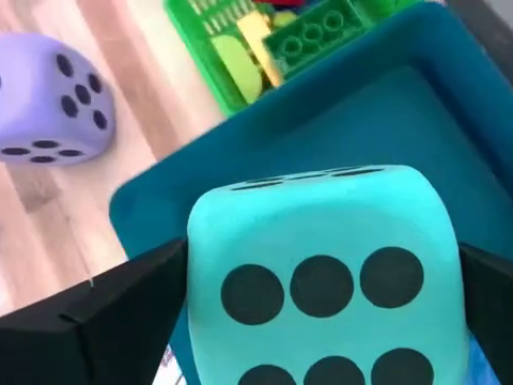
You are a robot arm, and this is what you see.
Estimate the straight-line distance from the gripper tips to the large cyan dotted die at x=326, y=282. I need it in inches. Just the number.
0.8
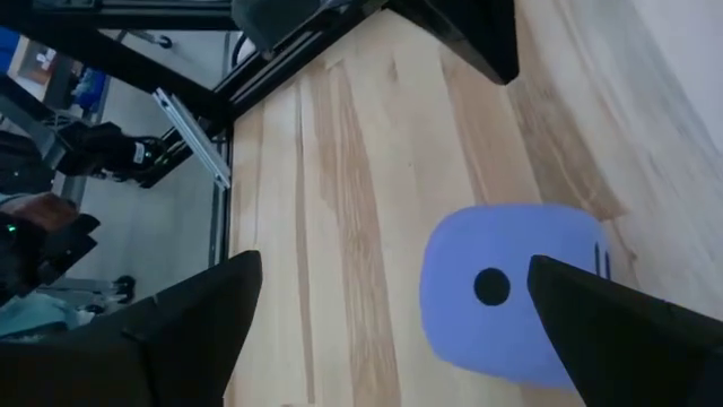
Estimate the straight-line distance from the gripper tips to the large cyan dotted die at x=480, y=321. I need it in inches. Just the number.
3.1
